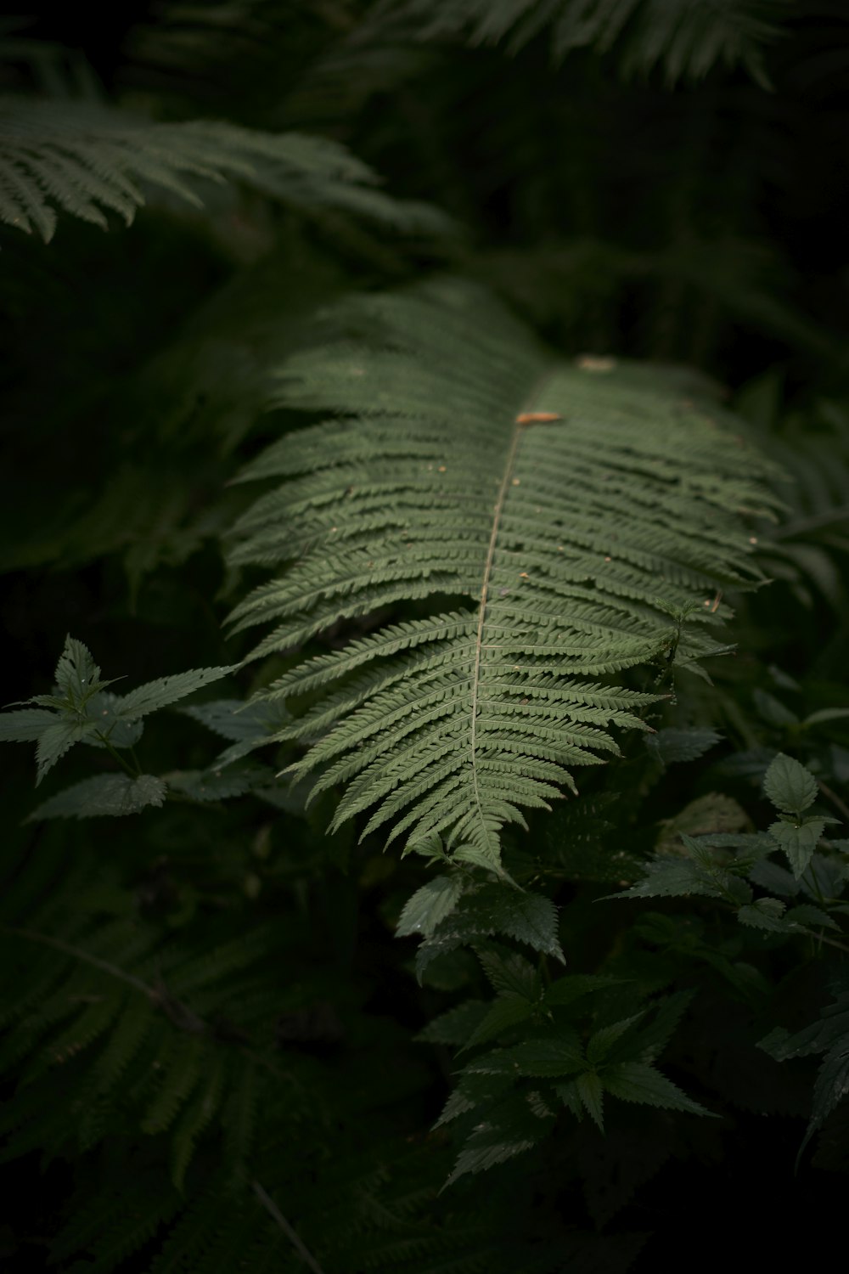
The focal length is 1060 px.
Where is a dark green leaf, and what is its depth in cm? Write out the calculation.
Pixel: (104, 797)
Edge pixels: (30, 815), (165, 786)
Size in pixels = √((165 - 30)² + (815 - 786)²) = 138 px
True size ≈ 6.5 cm
Distance from the camera = focal length × true size / size in pixels = 1060 × 6.5 / 138 = 49.9 cm
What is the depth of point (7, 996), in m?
0.576
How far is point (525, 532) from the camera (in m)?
0.556
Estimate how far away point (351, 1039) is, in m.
0.588
